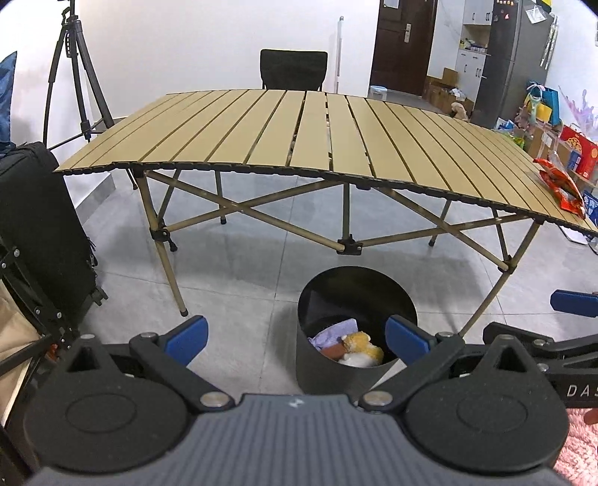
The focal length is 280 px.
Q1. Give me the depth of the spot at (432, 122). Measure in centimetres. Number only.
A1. 62.4

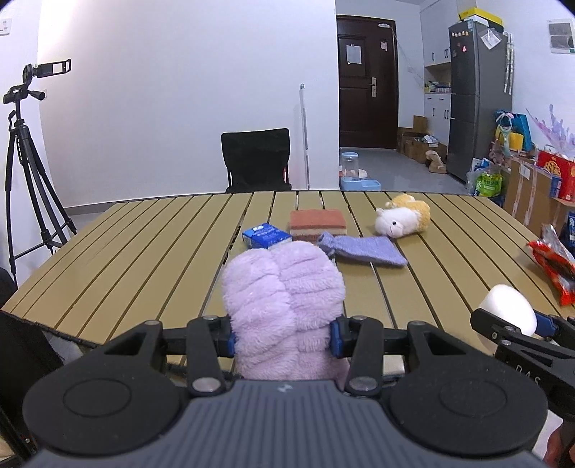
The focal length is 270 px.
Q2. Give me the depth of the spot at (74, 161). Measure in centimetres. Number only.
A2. 187.7

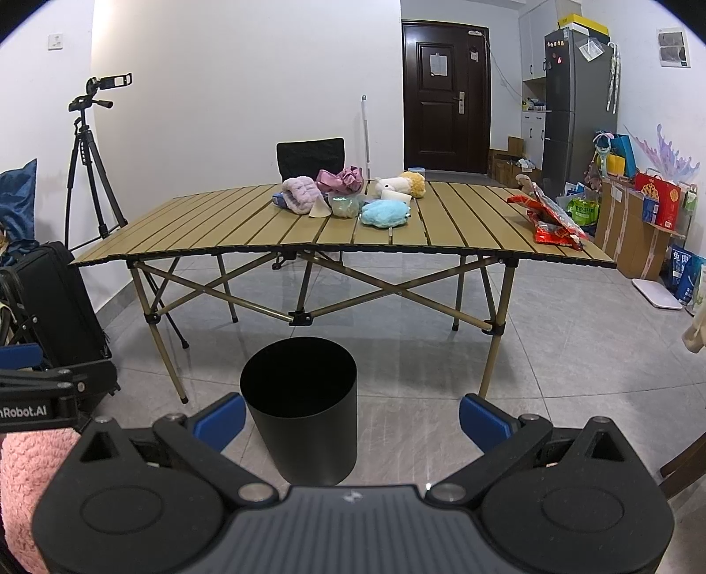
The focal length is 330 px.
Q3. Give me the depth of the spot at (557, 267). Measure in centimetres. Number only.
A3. 152.6

